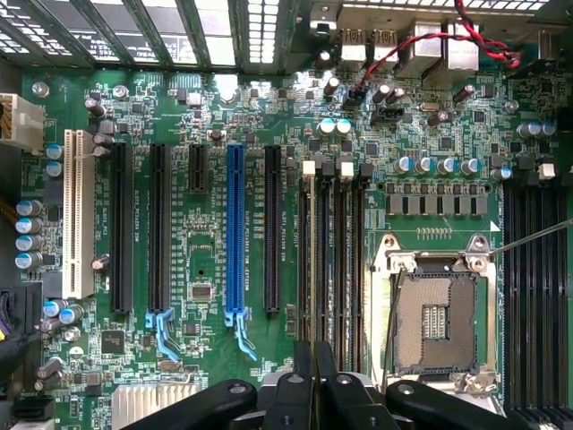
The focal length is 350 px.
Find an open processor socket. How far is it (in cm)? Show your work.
Position in the image: (439, 314)
Opposite edges: (366, 313), (496, 313)
Size in pixels = 496 − 366 = 130 px
Real size ≈ 8.1 cm
Depth = focal length × real size / size in pixels = 350 × 8.1 / 130 = 21.8 cm
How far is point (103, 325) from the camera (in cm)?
19.2
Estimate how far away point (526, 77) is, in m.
0.21
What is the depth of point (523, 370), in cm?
21.0
